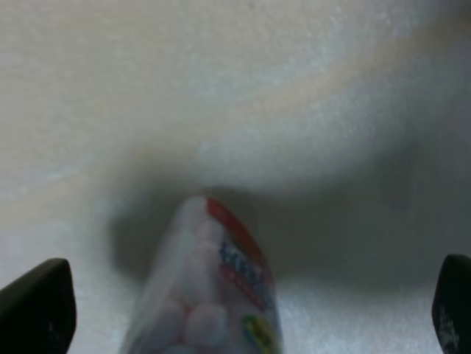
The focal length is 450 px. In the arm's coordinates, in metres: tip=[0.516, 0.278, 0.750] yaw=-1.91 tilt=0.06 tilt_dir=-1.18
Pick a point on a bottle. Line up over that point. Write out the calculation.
Bottle: at (209, 295)
Spot straight below the gripper: (251, 288)
Gap right in the image ≈ -0.012 m
Gap up in the image ≈ 0.007 m
Image right, in the arm's axes = (cos(yaw), sin(yaw)) = (cos(-1.91), sin(-1.91)) = (-0.333, -0.943)
Image up, in the arm's axes = (-sin(yaw), cos(yaw)) = (0.943, -0.333)
Move = gap right × image right + gap up × image up = -0.012 × (-0.333, -0.943) + 0.007 × (0.943, -0.333) = (0.011, 0.009) m
Goal = tip + move = (0.516, 0.278) + (0.011, 0.009) = (0.527, 0.287) m
Distance to move = √(0.011² + 0.009²) = 0.014 m
Already lined up (within 0.02 m)? 0.014 < 0.02, so yes
